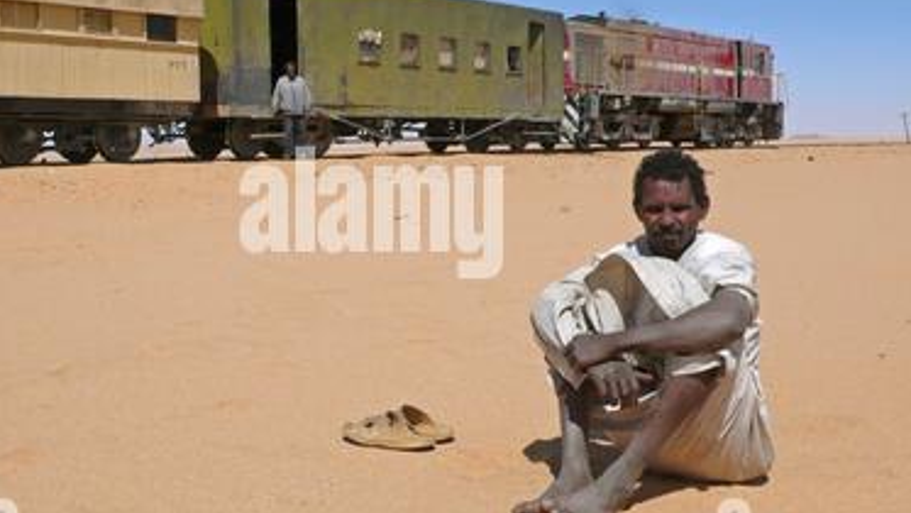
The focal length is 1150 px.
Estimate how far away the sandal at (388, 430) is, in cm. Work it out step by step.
Endpoints: (341, 435), (435, 443)
True size ≈ 34.2 cm
Size in the image = √((435 − 341)² + (443 − 435)²) = 94 px
Distance = focal length × true size / size in the image = 1150 × 34.2 / 94 = 418.4 cm
